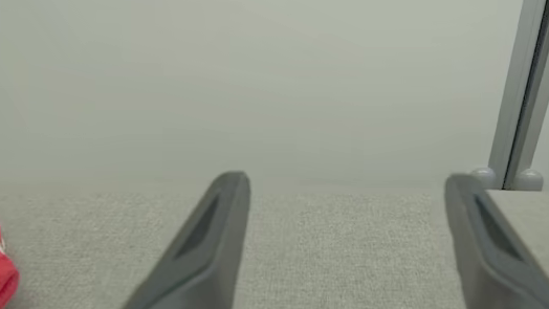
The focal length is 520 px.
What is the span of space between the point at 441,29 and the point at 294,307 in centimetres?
46.3

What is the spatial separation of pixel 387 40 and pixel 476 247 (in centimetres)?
59.5

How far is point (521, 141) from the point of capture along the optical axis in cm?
69.3

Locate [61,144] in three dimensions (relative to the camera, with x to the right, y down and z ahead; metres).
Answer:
(-0.290, -0.014, 0.762)

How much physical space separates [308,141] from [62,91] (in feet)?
1.081

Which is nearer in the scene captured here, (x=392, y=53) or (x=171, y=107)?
(x=392, y=53)

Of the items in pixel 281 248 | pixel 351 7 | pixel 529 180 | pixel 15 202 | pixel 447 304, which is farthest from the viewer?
pixel 529 180

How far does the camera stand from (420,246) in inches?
13.38

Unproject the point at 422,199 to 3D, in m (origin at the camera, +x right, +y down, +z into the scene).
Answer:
(0.120, 0.037, 0.406)

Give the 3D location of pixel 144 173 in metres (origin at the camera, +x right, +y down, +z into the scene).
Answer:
(-0.182, 0.027, 0.770)

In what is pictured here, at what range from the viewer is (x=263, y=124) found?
28.14 inches

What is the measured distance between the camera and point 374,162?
2.369 ft

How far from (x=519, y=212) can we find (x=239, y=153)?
43.2 centimetres

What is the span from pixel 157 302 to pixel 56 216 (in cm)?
34.8

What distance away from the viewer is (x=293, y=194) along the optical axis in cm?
41.8

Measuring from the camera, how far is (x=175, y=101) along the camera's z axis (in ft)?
2.347

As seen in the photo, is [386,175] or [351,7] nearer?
[351,7]

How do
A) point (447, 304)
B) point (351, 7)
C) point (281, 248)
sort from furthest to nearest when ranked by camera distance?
point (351, 7) → point (281, 248) → point (447, 304)

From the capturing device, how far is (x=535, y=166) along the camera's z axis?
700 mm

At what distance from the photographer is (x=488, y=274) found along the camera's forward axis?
0.249 ft

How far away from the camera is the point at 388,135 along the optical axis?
2.302 ft

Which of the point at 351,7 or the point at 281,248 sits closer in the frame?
the point at 281,248

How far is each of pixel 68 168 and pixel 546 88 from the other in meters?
0.671
